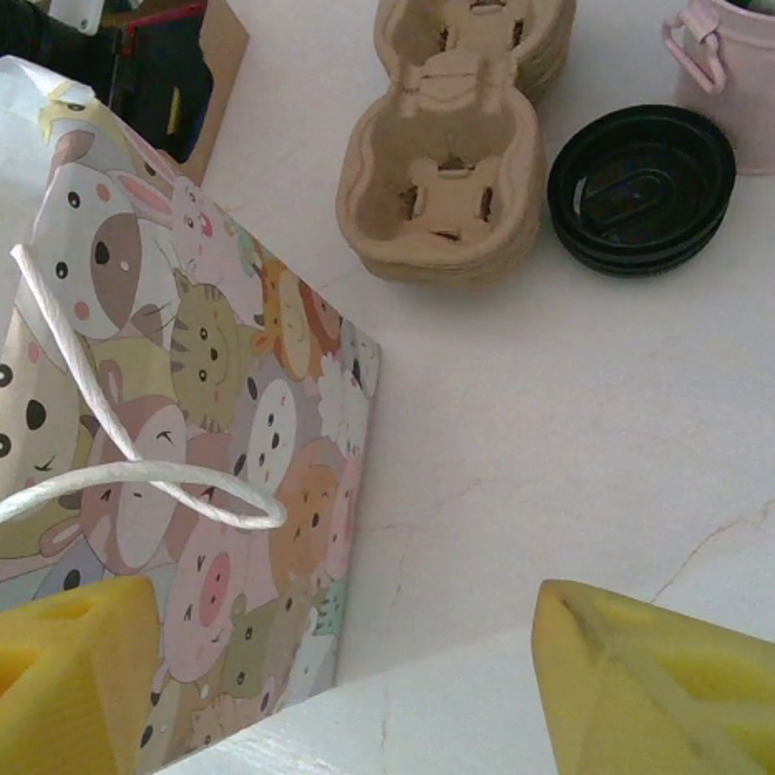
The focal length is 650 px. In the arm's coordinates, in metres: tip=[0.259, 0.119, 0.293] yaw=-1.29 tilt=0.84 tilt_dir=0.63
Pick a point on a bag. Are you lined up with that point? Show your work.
Bag: at (165, 342)
Where the gripper would land if lowered vertically: (533, 592)
Offset right in the image: about -0.086 m
Offset up in the image: about 0.076 m
Image right, in the arm's axes = (cos(yaw), sin(yaw)) = (cos(-1.29), sin(-1.29)) = (0.277, -0.961)
Image up, in the arm's axes = (-sin(yaw), cos(yaw)) = (0.961, 0.277)
Move = offset right * image right + offset up * image up = -0.086 * (0.277, -0.961) + 0.076 * (0.961, 0.277) = (0.049, 0.104) m
Goal = tip + move = (0.259, 0.119) + (0.049, 0.104) = (0.308, 0.223) m
Distance to move = sqrt(0.049^2 + 0.104^2) = 0.115 m
Lined up (within 0.02 m)? 0.115 >= 0.02, so no
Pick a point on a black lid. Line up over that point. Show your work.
Black lid: at (641, 185)
Where the gripper would land if lowered vertically: (533, 592)
Offset right in the image: about 0.078 m
Offset up in the image: about 0.213 m
Image right, in the arm's axes = (cos(yaw), sin(yaw)) = (cos(-1.29), sin(-1.29)) = (0.277, -0.961)
Image up, in the arm's axes = (-sin(yaw), cos(yaw)) = (0.961, 0.277)
Move = offset right * image right + offset up * image up = 0.078 * (0.277, -0.961) + 0.213 * (0.961, 0.277) = (0.226, -0.016) m
Goal = tip + move = (0.259, 0.119) + (0.226, -0.016) = (0.485, 0.103) m
Distance to move = sqrt(0.226^2 + (-0.016)^2) = 0.227 m
Lined up to begin with (within 0.02 m)? 0.227 >= 0.02, so no
